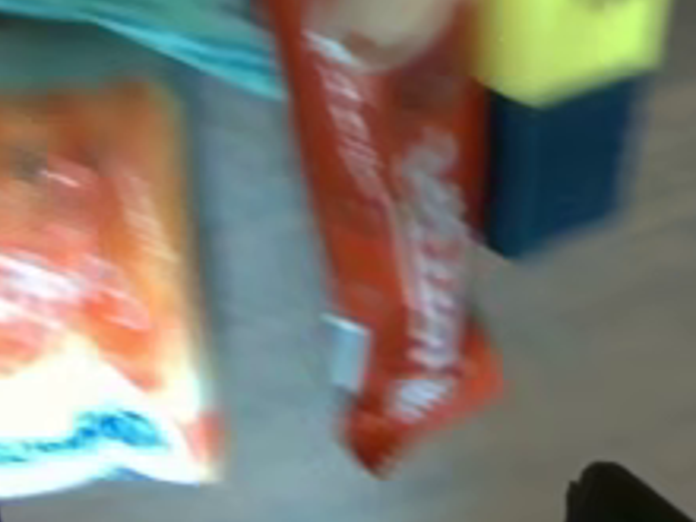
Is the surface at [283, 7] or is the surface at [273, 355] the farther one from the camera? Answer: surface at [273, 355]
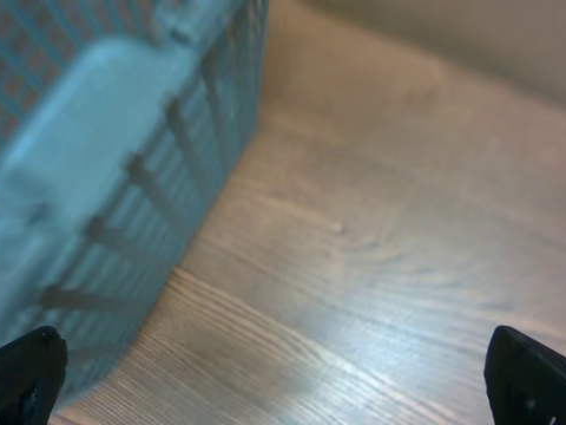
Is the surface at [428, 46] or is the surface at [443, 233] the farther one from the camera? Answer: surface at [428, 46]
